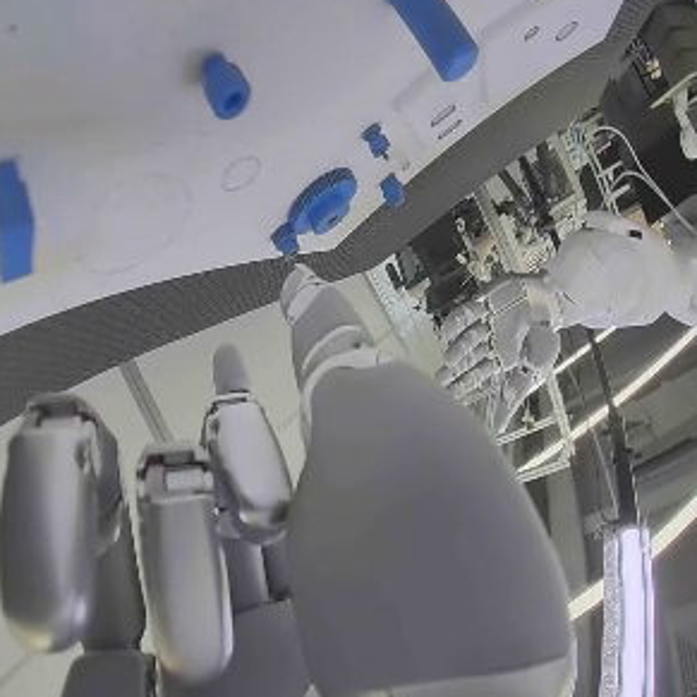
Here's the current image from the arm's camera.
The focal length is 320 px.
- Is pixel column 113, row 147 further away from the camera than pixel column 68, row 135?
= Yes
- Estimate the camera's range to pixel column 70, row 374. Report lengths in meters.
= 0.211
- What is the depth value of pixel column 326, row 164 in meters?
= 0.229
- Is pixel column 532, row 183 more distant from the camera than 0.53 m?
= Yes
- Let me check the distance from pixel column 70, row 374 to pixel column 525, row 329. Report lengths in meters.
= 0.431
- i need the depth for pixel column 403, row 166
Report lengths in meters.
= 0.274
